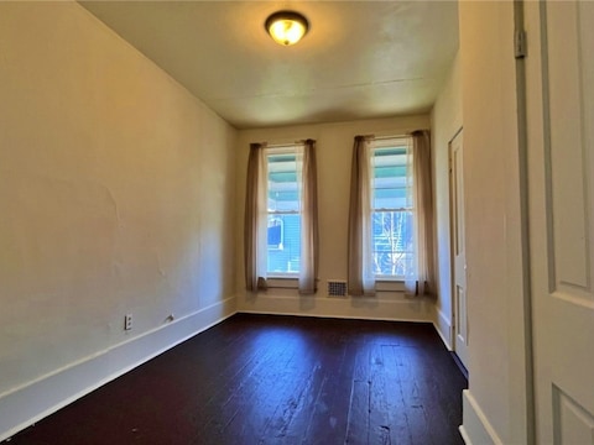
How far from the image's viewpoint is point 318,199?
480 cm

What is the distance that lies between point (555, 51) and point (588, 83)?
0.69ft

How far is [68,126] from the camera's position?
7.60 feet

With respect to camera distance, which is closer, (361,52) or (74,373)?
(74,373)

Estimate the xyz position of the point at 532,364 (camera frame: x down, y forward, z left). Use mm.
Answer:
(423, 1039, -703)

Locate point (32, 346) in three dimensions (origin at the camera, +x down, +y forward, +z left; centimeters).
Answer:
(75, 207, 159)

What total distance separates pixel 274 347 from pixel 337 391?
1093 millimetres

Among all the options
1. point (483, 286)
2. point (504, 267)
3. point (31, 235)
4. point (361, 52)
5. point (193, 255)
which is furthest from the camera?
point (193, 255)

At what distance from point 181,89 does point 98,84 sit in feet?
3.89

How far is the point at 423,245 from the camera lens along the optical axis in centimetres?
432

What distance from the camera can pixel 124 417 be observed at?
2082 mm

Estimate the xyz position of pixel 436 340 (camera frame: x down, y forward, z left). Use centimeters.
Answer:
(125, 367, -147)

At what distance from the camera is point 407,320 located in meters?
4.45

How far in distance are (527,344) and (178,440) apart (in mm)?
1745

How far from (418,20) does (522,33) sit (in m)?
1.72

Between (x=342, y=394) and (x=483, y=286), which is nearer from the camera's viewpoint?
(x=483, y=286)

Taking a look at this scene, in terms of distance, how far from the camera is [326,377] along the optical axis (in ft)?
8.84

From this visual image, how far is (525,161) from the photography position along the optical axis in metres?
1.07

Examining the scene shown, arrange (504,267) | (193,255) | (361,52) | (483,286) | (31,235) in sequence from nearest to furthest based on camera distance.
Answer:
(504,267) < (483,286) < (31,235) < (361,52) < (193,255)

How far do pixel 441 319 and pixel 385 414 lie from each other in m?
2.08

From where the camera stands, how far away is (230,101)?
4.09m

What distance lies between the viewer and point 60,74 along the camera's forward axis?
88.5 inches

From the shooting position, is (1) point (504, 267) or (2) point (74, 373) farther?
(2) point (74, 373)
